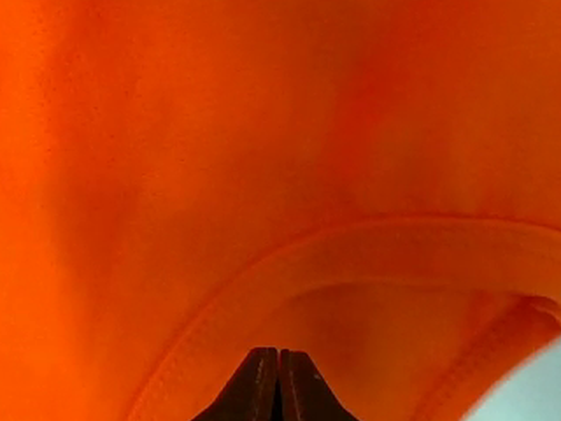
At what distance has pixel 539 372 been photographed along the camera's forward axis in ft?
0.647

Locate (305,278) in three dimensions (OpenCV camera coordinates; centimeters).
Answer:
(0.6, 1.6, 16.1)

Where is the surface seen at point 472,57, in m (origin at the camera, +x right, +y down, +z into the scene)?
(0.041, -0.033, 0.151)

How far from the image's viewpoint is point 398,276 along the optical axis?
16.2 cm

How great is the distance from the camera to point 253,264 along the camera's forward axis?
0.526ft

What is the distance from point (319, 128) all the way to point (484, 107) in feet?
0.121

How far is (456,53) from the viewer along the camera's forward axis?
150 mm

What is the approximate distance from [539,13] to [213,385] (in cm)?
11.1

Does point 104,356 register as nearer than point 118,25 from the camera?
No

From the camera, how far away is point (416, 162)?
0.157 metres

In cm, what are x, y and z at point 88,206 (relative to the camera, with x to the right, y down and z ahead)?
(-4.1, -0.1, 15.0)

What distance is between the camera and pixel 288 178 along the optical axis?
0.511 ft

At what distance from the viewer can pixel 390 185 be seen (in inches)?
6.24

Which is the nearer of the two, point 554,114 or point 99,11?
point 99,11

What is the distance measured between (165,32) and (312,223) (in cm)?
5.3

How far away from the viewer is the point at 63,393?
16.4 cm

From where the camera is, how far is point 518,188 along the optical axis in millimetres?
163

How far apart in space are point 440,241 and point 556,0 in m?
0.057

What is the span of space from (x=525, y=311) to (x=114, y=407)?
106mm

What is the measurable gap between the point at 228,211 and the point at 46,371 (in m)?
0.058

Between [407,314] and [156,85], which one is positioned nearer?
[156,85]
